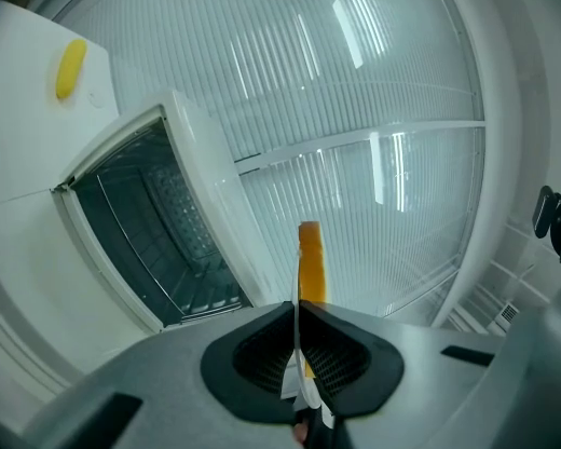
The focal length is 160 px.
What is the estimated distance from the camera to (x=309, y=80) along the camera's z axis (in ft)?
1.028

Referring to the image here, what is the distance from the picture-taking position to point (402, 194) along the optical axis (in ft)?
1.555

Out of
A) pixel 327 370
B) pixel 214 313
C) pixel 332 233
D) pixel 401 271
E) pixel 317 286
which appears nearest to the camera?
pixel 327 370

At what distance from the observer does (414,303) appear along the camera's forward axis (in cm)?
78.0

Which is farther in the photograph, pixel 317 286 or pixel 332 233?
pixel 332 233

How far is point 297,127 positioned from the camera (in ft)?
1.196

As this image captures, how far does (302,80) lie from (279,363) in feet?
1.623

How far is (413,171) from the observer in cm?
44.0

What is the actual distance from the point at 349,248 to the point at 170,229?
0.552 meters

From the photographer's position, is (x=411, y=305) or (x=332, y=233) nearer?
(x=332, y=233)

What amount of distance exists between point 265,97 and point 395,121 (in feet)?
1.237

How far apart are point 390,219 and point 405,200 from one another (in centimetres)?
9.0

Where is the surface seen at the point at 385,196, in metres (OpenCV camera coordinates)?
(0.345, -0.090, 0.470)

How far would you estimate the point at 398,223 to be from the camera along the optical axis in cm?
52.2

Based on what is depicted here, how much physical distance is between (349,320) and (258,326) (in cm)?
4.6

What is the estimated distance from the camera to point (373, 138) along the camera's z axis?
0.387 m

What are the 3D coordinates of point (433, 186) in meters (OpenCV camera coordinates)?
(0.587, -0.147, 0.472)

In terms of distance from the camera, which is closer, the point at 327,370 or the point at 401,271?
the point at 327,370

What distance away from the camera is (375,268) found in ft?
1.959

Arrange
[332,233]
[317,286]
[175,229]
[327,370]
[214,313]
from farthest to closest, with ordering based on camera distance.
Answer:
1. [332,233]
2. [175,229]
3. [214,313]
4. [317,286]
5. [327,370]

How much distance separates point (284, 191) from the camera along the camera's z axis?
1.419 ft

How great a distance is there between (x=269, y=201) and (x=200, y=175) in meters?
0.296

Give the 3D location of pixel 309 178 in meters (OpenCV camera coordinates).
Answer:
(0.077, -0.124, 0.425)
